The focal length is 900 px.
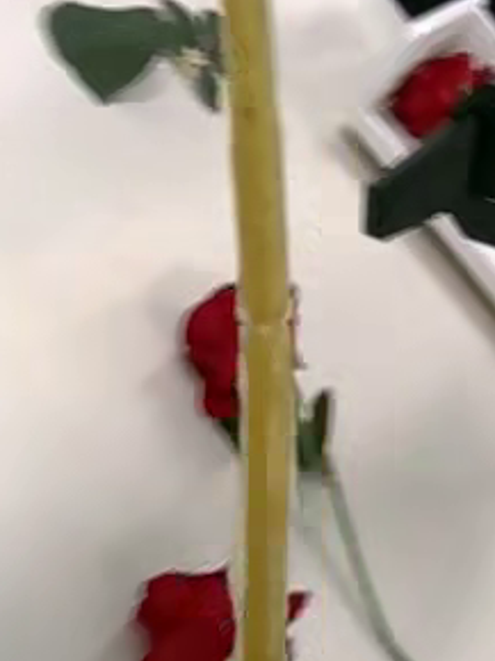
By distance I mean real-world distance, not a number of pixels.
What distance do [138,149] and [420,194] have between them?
36.8cm

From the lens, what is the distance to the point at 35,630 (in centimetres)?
41.3

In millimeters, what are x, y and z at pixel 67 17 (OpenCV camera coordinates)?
(-132, -229, 678)

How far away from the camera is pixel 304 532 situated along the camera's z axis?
562mm

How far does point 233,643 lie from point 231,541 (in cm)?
11.6

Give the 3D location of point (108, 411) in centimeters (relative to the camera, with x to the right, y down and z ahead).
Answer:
(-7.9, 4.7, 51.3)

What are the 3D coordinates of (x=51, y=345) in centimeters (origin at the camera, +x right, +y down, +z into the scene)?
(-11.0, 0.9, 51.1)

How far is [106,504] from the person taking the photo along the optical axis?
47.7 cm

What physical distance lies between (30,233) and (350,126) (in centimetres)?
45.6

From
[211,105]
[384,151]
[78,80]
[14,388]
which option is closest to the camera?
[14,388]

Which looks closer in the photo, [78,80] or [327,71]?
[78,80]

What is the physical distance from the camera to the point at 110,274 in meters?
0.573

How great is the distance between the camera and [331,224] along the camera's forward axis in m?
0.787

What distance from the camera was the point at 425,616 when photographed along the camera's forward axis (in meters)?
0.595

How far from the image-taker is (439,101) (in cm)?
93.3

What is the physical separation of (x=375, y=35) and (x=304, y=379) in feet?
1.960

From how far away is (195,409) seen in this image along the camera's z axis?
557 mm

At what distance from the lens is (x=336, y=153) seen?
0.864 metres

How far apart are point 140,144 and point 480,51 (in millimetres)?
526

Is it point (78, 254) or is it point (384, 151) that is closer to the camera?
point (78, 254)

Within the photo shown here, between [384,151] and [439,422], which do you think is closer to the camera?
[439,422]

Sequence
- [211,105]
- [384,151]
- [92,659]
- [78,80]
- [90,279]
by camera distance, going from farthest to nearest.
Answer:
[384,151] > [211,105] > [78,80] > [90,279] > [92,659]

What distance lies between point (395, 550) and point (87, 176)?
0.330m
